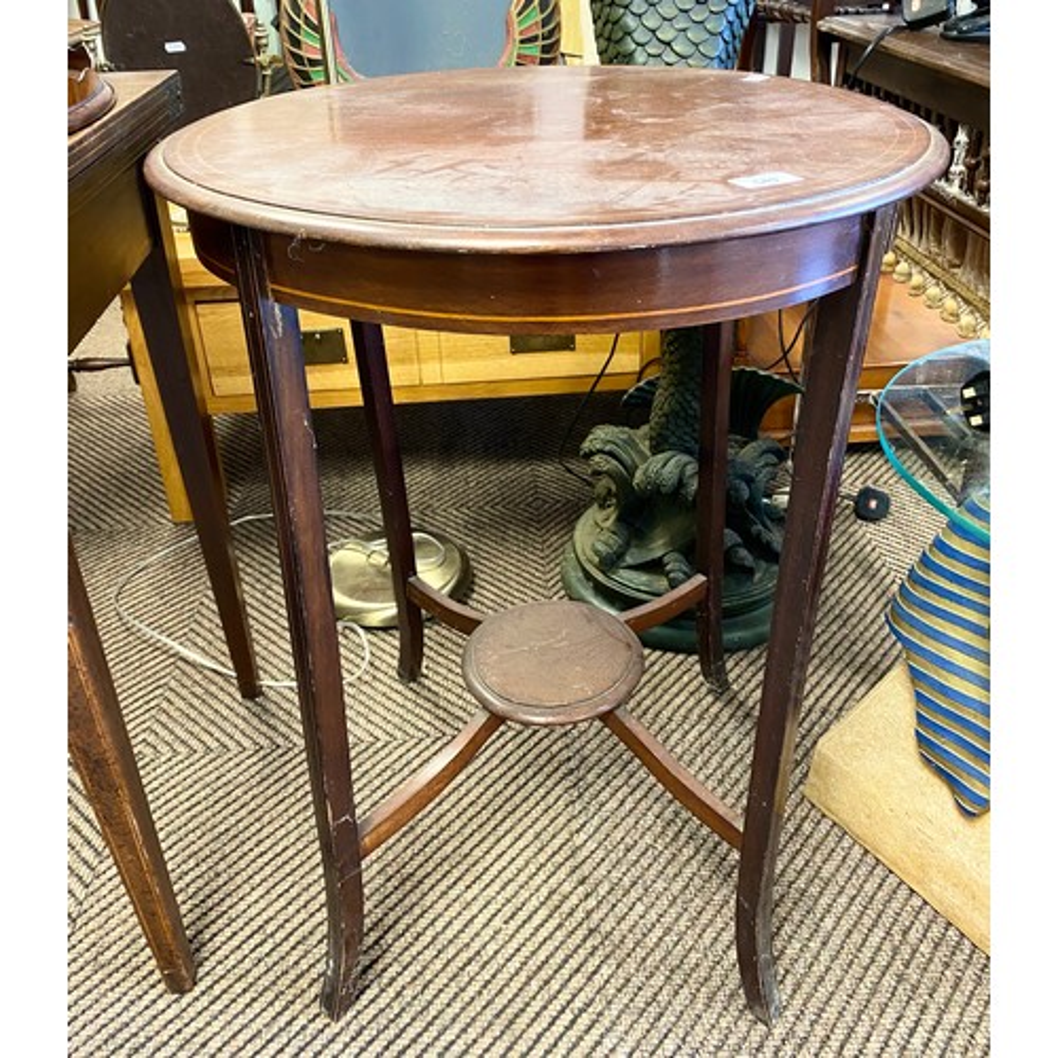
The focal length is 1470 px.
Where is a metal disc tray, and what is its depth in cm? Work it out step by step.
Position in the image: (377, 582)
Opposite edges: (333, 589), (466, 557)
Size in pixels = sqrt((466 - 333)^2 + (589 - 557)^2) = 137 px
Physical size ≈ 16.6 cm
Depth = focal length * physical size / size in pixels = 1470 * 16.6 / 137 = 178.1 cm
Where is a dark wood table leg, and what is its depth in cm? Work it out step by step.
Position in the image: (800, 595)
Opposite edges: (756, 1014), (864, 221)
Size in pixels = sqrt((864 - 756)^2 + (1014 - 221)^2) = 800 px
Physical size ≈ 59.6 cm
Depth = focal length * physical size / size in pixels = 1470 * 59.6 / 800 = 109.5 cm
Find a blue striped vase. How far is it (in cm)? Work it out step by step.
Position in the image: (951, 654)
Opposite edges: (963, 506), (963, 811)
Size in pixels = 811 - 506 = 305 px
Physical size ≈ 26.4 cm
Depth = focal length * physical size / size in pixels = 1470 * 26.4 / 305 = 127.2 cm
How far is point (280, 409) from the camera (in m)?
1.04
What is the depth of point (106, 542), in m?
1.93
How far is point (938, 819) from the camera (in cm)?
131.5
